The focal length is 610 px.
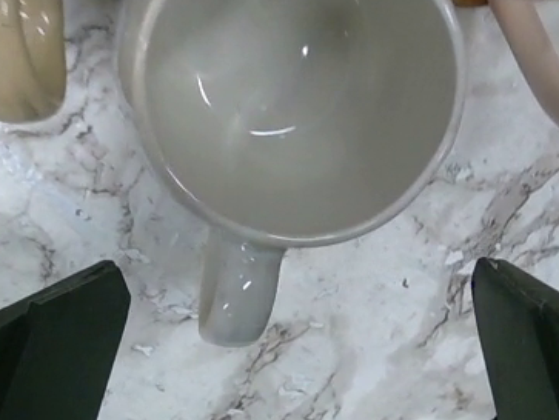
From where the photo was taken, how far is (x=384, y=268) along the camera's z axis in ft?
0.85

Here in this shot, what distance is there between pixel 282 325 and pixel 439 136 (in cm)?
13.9

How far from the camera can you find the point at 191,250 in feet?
0.81

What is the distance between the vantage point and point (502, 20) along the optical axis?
0.20 meters

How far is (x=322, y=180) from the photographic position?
0.566 ft

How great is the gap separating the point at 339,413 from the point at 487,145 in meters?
0.14

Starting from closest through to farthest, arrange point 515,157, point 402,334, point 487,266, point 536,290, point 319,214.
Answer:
point 536,290, point 487,266, point 319,214, point 515,157, point 402,334

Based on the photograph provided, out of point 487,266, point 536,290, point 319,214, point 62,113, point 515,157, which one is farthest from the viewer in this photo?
point 515,157

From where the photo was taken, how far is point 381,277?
0.26 meters

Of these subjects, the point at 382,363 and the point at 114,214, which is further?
the point at 382,363

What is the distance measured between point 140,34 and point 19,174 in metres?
0.13

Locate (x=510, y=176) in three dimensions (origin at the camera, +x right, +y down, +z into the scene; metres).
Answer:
(0.099, -0.015, 0.251)

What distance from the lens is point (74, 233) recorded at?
0.788 ft

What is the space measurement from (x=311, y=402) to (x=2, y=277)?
0.14m

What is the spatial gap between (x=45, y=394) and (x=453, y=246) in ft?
0.62

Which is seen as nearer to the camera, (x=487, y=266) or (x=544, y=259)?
(x=487, y=266)

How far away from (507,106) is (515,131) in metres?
0.01

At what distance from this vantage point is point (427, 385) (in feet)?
0.92

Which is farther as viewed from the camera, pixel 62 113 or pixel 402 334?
pixel 402 334

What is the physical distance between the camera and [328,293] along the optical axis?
0.853ft

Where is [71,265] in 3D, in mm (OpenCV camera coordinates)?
(-81, 22, 245)

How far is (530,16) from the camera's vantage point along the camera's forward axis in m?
0.19

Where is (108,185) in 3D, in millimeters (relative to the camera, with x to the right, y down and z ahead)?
(-65, -10, 236)
